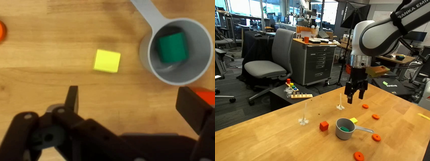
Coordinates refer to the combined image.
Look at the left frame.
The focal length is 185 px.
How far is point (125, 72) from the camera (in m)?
0.294
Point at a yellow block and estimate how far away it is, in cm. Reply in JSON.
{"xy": [107, 60], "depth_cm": 26.0}
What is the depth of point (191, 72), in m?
0.256
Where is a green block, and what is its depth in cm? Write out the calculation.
Position in the image: (173, 47)
Edge pixels: (169, 34), (175, 63)
Size in pixels = sqrt((175 - 169)**2 + (63 - 34)**2) = 30 px
Actual size ~ 4.0 cm
Distance = focal length * actual size / size in pixels = 185 * 4.0 / 30 = 24.7 cm
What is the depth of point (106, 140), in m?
0.083
